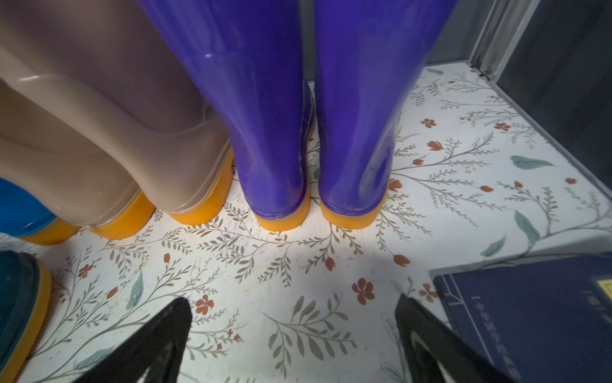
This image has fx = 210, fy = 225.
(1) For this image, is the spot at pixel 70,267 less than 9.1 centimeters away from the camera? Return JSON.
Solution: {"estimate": false}
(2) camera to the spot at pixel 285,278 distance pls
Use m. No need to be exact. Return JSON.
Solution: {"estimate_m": 0.18}
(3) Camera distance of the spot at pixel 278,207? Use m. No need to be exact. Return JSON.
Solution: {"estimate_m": 0.17}
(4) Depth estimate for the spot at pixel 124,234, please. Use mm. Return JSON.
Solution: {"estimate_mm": 223}
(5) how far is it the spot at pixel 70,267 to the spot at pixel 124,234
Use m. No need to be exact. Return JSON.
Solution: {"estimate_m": 0.06}
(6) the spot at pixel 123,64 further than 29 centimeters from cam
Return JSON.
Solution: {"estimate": false}
